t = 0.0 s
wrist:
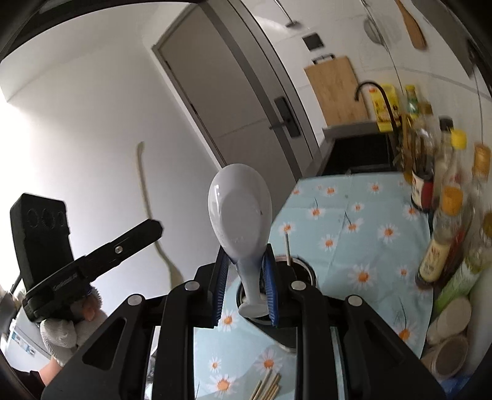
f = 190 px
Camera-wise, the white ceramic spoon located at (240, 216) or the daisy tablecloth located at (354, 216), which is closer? white ceramic spoon
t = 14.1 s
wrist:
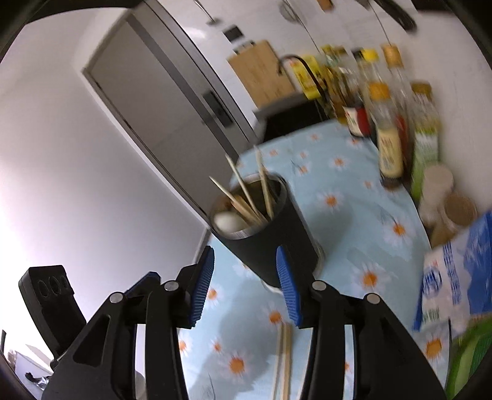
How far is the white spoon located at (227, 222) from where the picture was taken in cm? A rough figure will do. 23
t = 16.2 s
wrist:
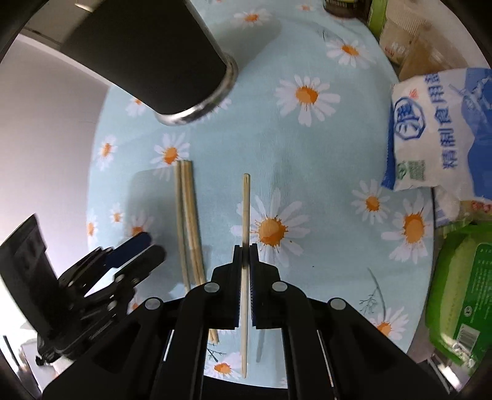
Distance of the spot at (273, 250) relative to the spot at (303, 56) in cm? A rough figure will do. 21
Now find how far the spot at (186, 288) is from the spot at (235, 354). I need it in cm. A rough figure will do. 9
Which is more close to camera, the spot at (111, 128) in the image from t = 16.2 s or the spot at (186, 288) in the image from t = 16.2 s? spot at (186, 288) in the image from t = 16.2 s
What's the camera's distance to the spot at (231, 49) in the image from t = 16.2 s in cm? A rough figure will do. 18
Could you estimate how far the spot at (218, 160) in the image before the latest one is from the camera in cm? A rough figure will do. 144
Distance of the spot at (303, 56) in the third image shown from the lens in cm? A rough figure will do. 16
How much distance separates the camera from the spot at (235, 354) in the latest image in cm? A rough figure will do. 16
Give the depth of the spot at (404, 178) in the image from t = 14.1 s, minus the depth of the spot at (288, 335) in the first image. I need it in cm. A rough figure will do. 6
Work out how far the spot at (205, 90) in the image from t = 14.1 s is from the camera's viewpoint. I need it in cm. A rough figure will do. 104
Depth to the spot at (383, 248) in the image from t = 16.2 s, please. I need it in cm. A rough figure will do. 13
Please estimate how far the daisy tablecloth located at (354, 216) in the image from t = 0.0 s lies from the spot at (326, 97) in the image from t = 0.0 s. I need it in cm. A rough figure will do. 73
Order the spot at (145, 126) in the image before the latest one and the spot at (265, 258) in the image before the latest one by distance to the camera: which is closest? spot at (265, 258) in the image before the latest one
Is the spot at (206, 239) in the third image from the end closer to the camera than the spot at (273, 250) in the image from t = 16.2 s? no
